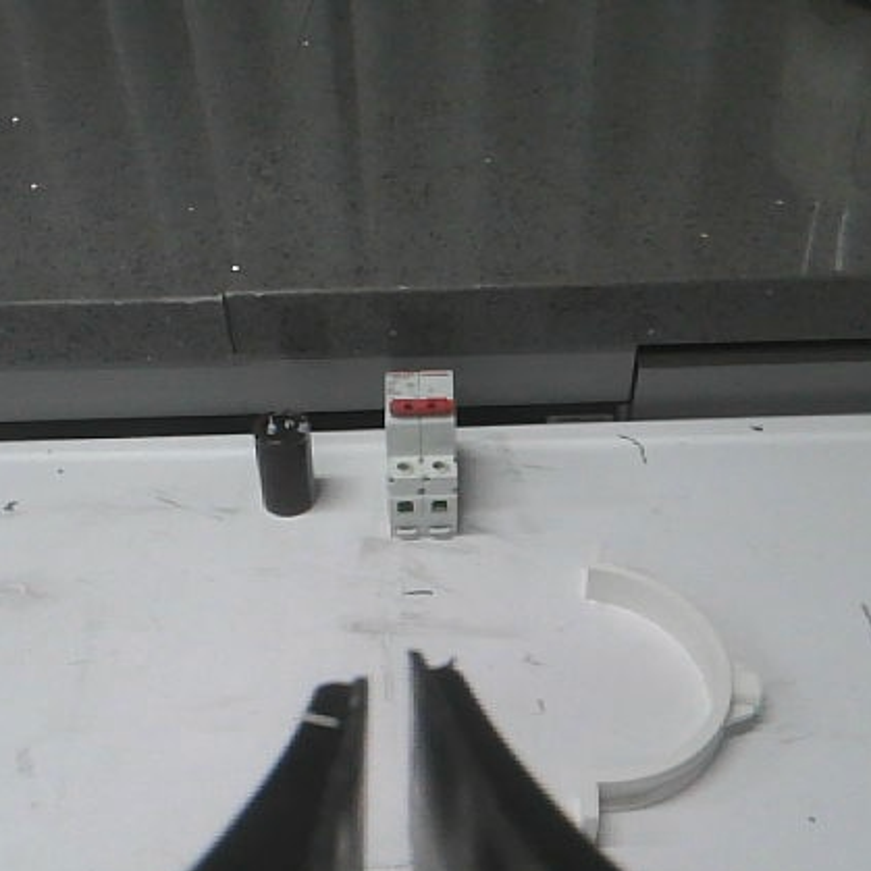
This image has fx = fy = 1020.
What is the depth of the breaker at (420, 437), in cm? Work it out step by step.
Real span ≈ 8.4 cm
Endpoints: (419, 373), (424, 535)
Span in pixels = sqrt((424 - 419)^2 + (535 - 373)^2) = 162 px
Depth = focal length * real span / span in pixels = 1020 * 8.4 / 162 = 52.9 cm
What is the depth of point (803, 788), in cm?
41.2
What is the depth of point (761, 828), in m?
0.400
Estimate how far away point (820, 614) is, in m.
0.483
